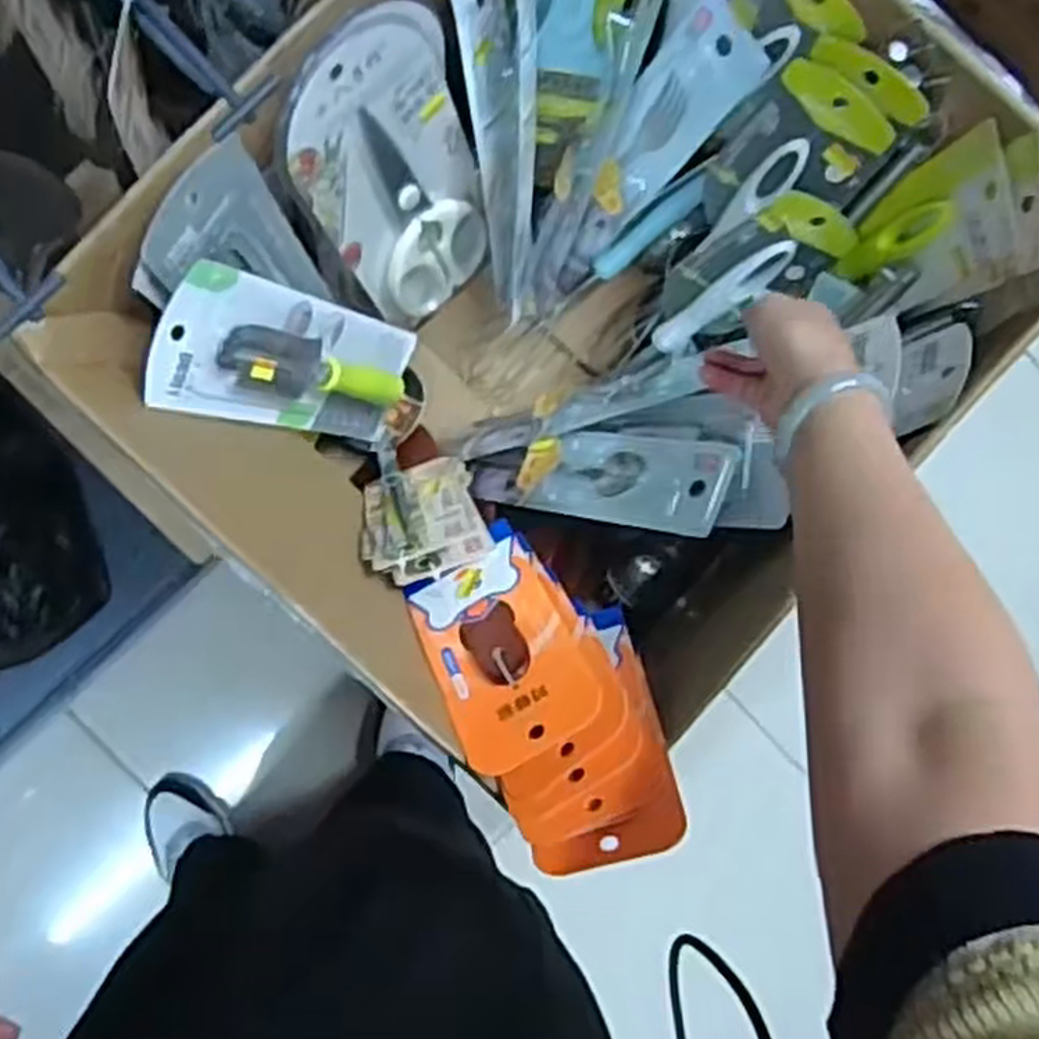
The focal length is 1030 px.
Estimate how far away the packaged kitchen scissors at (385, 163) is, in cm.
69.7
